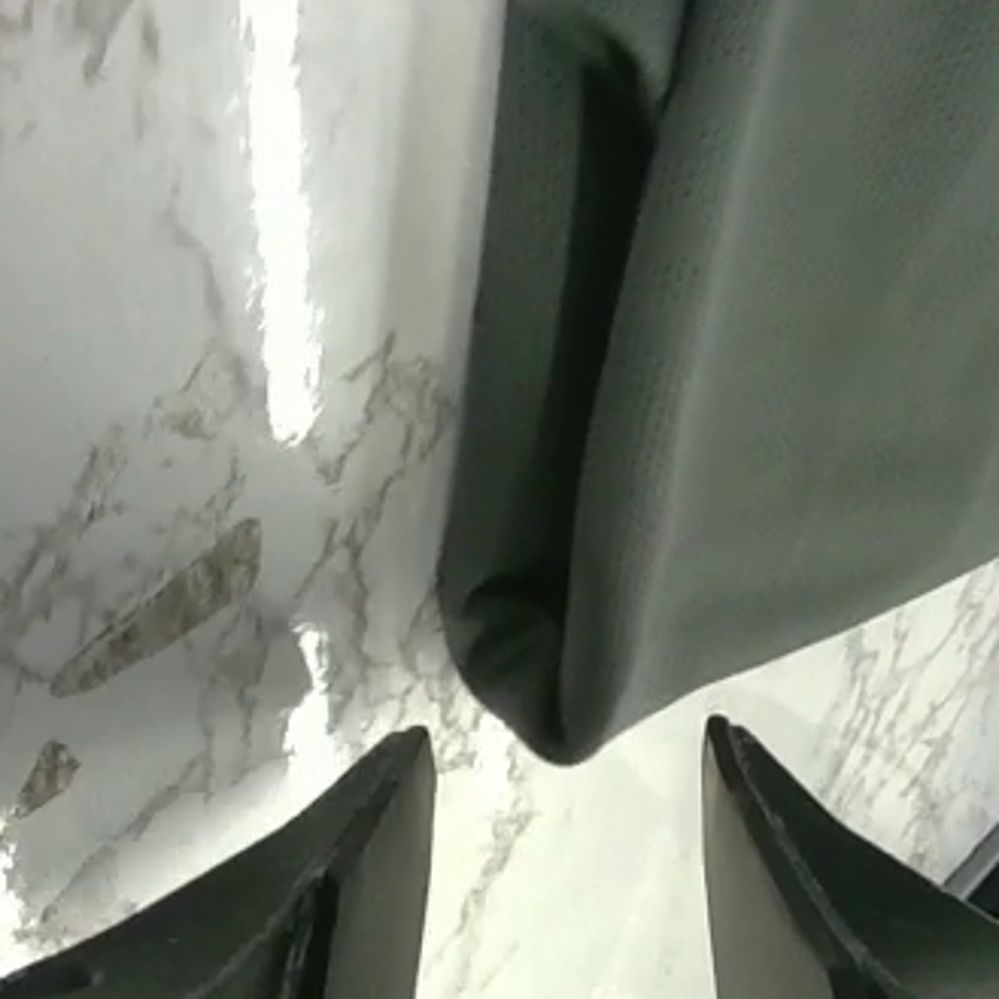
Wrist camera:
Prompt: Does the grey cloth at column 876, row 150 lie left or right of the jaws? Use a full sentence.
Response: To grasp the grey cloth at column 876, row 150, the jaws have to slide right.

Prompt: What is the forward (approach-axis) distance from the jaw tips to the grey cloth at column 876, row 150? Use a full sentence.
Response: Measured along the approach axis, the fingertips are short of the grey cloth at column 876, row 150 by 76 millimeters.

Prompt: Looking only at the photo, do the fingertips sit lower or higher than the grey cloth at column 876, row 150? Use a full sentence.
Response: The fingertips are lower in the photo.

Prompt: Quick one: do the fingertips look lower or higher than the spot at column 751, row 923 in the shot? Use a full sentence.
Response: The fingertips are higher in the shot.

